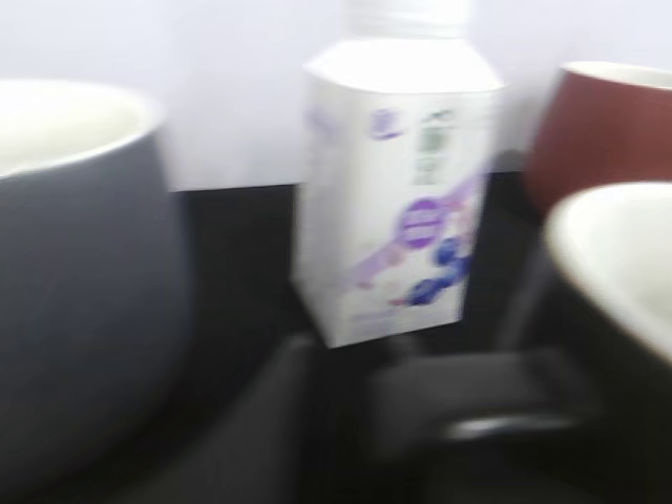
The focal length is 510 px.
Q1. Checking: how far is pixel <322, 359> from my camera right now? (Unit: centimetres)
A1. 17.9 centimetres

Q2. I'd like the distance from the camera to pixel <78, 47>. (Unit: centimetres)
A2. 25.0 centimetres

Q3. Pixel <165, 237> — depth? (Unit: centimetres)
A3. 13.6 centimetres

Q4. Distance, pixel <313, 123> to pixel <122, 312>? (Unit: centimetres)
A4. 9.5 centimetres

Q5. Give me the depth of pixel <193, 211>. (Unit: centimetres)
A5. 27.5 centimetres

